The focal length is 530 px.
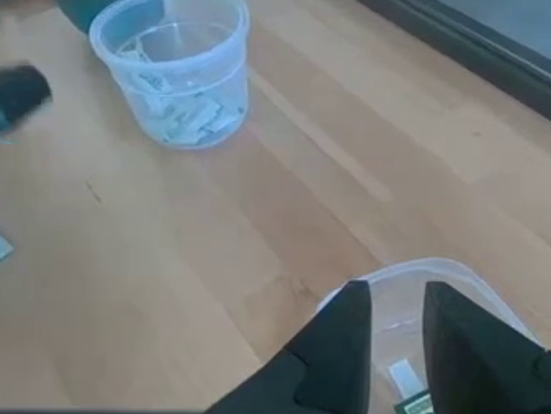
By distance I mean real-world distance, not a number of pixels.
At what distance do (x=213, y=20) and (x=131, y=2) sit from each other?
0.060 meters

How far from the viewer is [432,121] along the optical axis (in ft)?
1.379

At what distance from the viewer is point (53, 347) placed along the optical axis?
320 mm

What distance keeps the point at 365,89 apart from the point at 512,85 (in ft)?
0.408

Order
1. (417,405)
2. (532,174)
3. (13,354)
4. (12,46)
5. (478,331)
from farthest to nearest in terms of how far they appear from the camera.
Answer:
(12,46) → (532,174) → (13,354) → (417,405) → (478,331)

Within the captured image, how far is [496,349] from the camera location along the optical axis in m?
0.071

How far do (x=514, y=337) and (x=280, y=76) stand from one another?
431 millimetres

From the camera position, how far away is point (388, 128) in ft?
1.382

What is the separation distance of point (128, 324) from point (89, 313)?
0.027 metres

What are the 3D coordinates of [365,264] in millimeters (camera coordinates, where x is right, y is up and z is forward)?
(58, -36, 334)

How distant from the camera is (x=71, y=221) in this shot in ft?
1.270

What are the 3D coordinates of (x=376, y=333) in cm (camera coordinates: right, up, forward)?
(5.8, -7.2, 29.8)

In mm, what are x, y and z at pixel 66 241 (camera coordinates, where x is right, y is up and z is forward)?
(-139, -23, 374)

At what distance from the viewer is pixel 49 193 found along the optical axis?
40.8cm

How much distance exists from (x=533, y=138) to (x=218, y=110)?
0.242 meters

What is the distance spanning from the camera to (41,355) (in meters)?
0.317

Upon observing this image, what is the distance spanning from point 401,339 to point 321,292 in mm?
57

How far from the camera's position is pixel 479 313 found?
8.5 centimetres

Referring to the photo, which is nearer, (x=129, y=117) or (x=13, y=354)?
(x=13, y=354)

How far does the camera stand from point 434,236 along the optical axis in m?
0.343

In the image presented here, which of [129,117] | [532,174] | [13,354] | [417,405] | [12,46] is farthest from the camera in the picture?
[12,46]

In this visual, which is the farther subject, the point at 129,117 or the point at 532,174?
the point at 129,117

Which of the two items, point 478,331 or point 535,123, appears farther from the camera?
point 535,123
